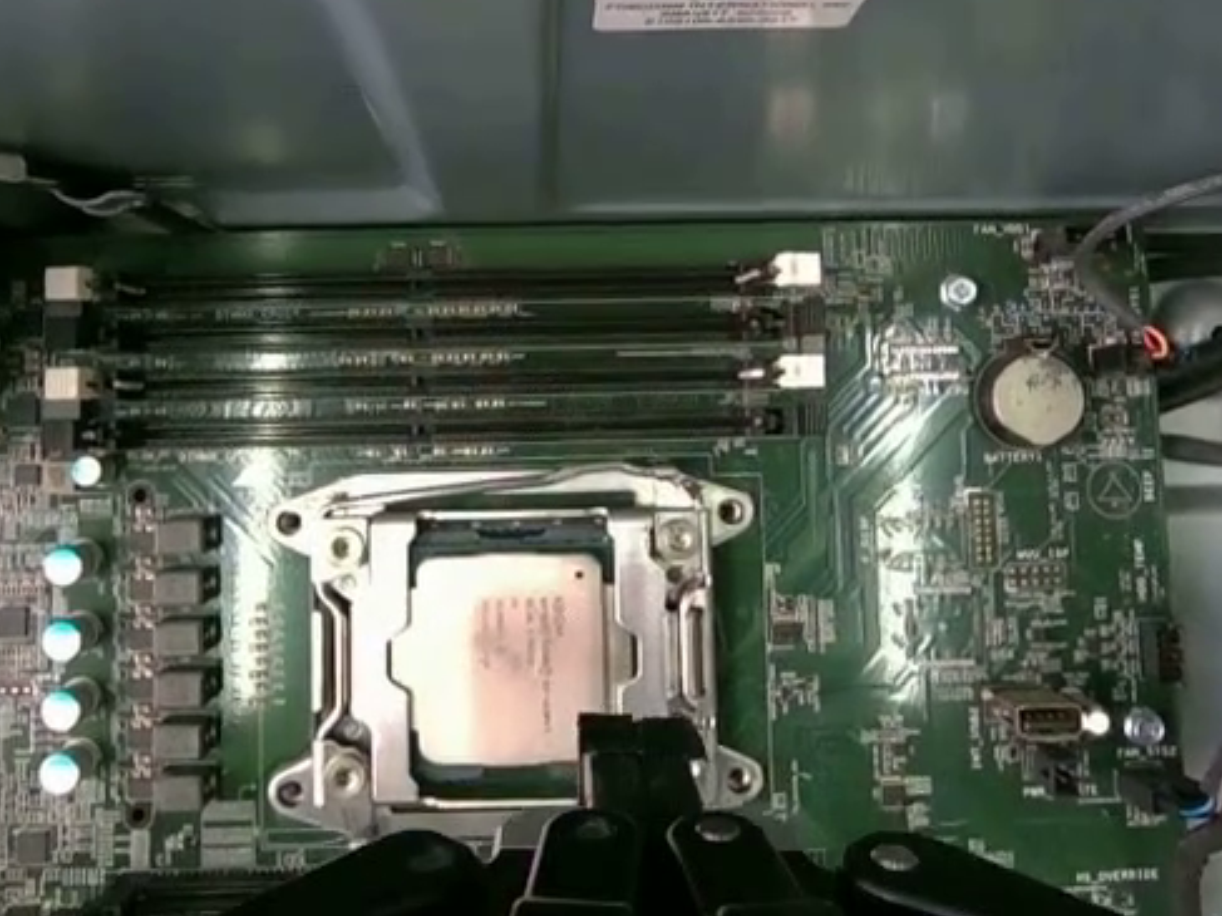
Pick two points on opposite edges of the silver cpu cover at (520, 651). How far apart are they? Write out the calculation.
Actual span ≈ 8.3 cm
Opposite edges: (313, 657), (714, 646)
Span in pixels = √((714 − 313)² + (657 − 646)²) = 401 px
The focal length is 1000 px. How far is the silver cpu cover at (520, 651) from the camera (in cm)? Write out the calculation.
Distance = focal length × actual span ÷ span in pixels = 1000 × 8.3 ÷ 401 = 20.7 cm
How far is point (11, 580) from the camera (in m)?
0.209
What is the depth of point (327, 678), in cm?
20.4
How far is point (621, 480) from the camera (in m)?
0.212
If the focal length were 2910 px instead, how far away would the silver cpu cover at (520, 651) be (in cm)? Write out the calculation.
Distance = focal length × actual span ÷ span in pixels = 2910 × 8.3 ÷ 401 = 60.2 cm
